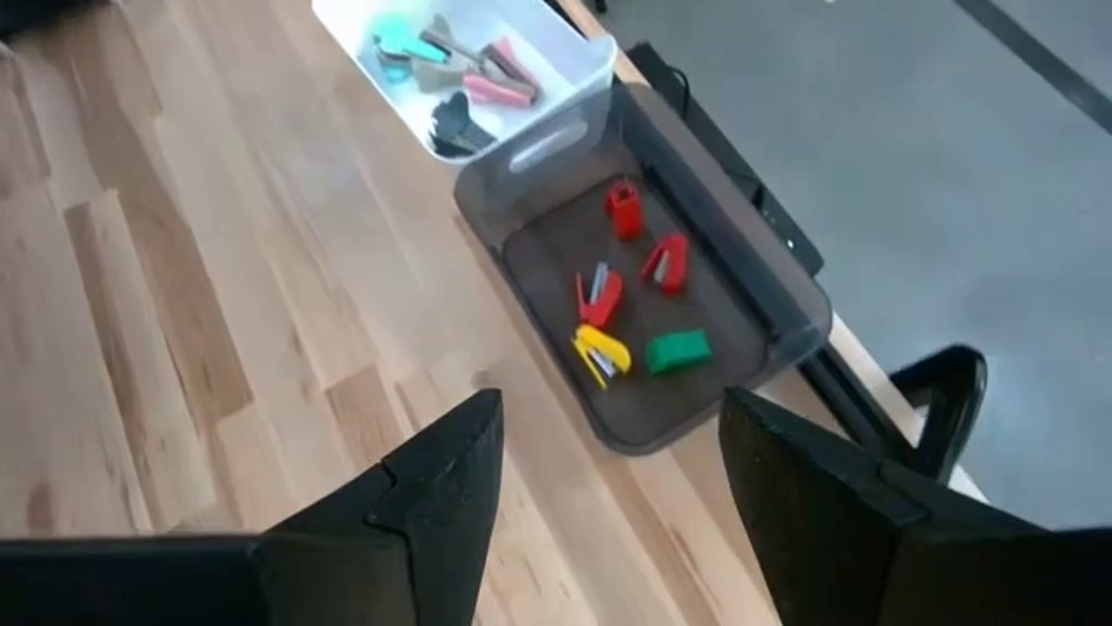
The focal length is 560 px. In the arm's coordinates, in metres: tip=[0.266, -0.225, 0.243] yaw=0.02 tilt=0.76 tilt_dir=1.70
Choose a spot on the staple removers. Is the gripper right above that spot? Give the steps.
Staple removers: pixel (454, 65)
Where the gripper would land: (625, 502)
Gap right in the image ~ -0.122 m
Gap up in the image ~ 0.318 m
Image right, in the arm's axes = (cos(yaw), sin(yaw)) = (cos(0.02), sin(0.02)) = (1.000, 0.020)
Image up, in the arm's axes = (-sin(yaw), cos(yaw)) = (-0.020, 1.000)
Move = gap right * image right + gap up * image up = -0.122 * (1.000, 0.020) + 0.318 * (-0.020, 1.000) = (-0.128, 0.316) m
New position = tip + move = (0.266, -0.225) + (-0.128, 0.316) = (0.138, 0.091) m
Length of the move = sqrt((-0.128)**2 + 0.316**2) = 0.341 m
Lined up (within 0.02 m)? 0.341 >= 0.02, so no
